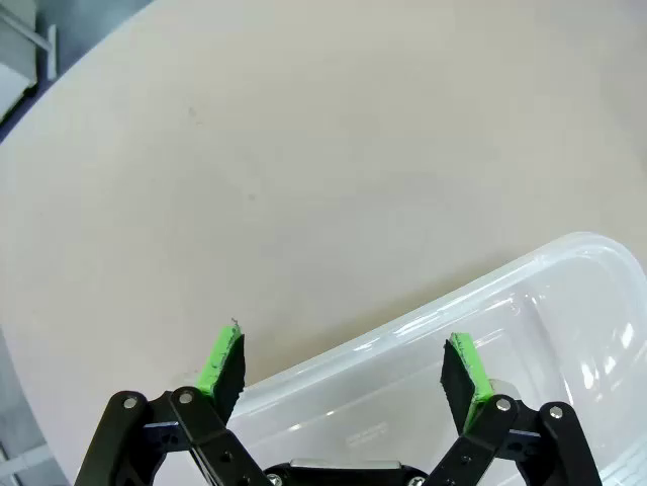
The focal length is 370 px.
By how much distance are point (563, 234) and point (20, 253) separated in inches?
19.53

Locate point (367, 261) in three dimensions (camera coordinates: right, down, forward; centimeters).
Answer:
(2.9, 0.9, 24.0)

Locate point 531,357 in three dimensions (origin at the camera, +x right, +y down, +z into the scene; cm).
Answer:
(14.3, 7.5, 21.6)

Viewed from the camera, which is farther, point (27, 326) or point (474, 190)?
point (27, 326)

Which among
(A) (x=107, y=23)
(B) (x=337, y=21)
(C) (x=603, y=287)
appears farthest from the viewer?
(A) (x=107, y=23)

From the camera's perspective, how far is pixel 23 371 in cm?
28.0

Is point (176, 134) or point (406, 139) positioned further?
point (176, 134)

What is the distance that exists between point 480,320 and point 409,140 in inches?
5.20

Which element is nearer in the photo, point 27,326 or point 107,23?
point 27,326

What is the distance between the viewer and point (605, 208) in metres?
0.22

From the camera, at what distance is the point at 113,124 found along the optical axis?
288mm

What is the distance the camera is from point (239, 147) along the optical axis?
26.4 cm

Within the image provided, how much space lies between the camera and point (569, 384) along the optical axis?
20.9 cm

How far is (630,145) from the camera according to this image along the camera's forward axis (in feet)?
0.71

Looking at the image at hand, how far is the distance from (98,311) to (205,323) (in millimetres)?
108

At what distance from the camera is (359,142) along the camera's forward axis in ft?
0.82

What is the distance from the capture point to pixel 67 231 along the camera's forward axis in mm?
284

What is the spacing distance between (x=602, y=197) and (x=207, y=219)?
299 mm

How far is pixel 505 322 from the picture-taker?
222mm

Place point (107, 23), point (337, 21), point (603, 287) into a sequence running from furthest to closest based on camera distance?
point (107, 23), point (337, 21), point (603, 287)

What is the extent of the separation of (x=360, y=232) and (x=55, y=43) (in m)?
1.94

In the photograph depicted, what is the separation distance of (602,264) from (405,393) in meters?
0.17

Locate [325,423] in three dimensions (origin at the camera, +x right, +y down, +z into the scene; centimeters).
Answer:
(0.1, 12.1, 23.3)
